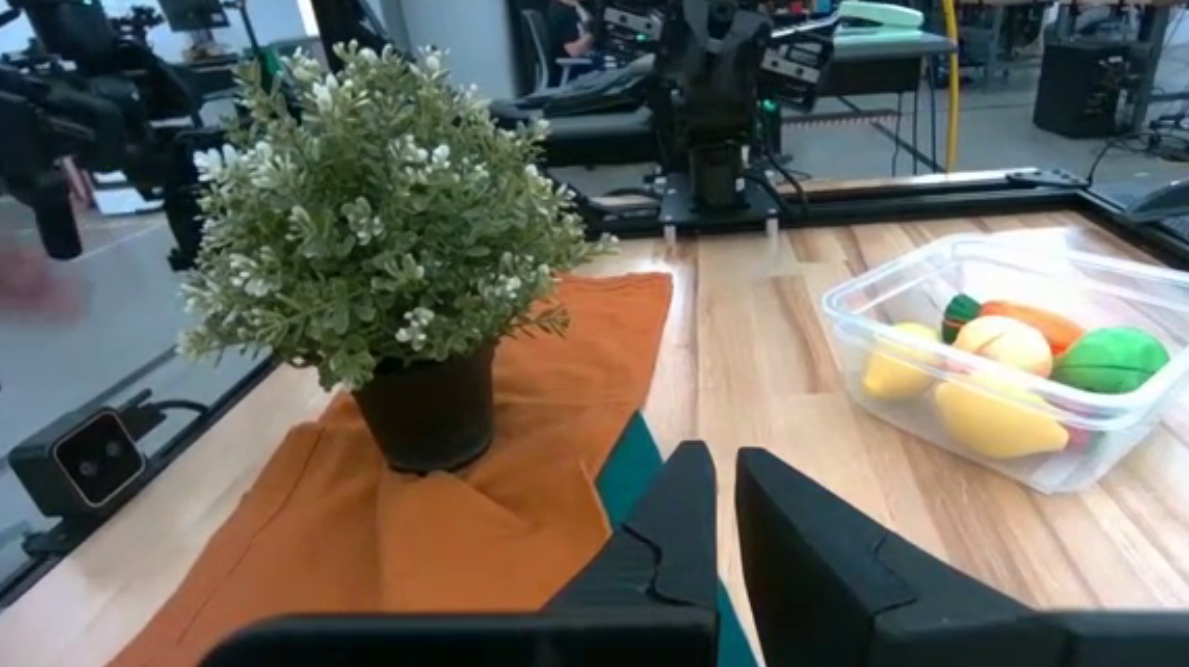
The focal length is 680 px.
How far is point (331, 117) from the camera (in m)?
0.273
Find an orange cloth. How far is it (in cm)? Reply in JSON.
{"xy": [356, 539], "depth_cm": 33.0}
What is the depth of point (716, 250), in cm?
68.1
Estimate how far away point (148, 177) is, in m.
0.682
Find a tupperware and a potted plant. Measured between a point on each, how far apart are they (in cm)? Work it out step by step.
Tupperware: pixel (1104, 291), depth ≈ 41.0 cm
Potted plant: pixel (393, 237), depth ≈ 26.7 cm
Difference across the image ≈ 38.1 cm
Depth difference = 41.0 − 26.7 = 14.3 cm
Distance = √(difference across the image² + depth difference²) = √(38.1² + 14.3²) = 40.7 cm
